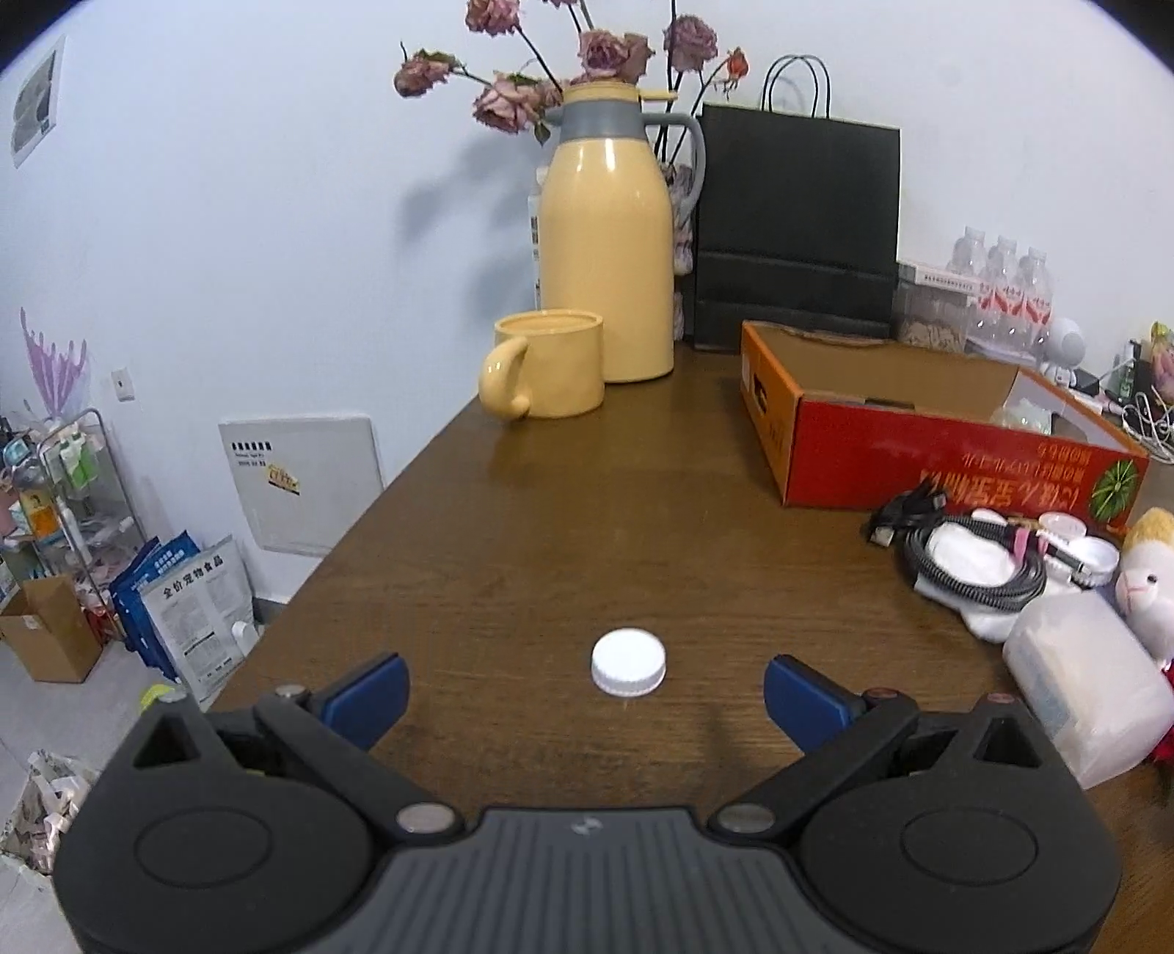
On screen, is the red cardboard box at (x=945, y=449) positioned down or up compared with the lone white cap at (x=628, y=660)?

up

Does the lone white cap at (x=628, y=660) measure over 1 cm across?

yes

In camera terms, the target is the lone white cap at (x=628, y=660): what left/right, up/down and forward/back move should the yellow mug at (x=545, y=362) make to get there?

5.1 cm to the right, 18.9 cm down, 21.9 cm back

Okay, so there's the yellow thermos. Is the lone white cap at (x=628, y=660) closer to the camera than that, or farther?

closer

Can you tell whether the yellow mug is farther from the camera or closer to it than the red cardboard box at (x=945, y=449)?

farther

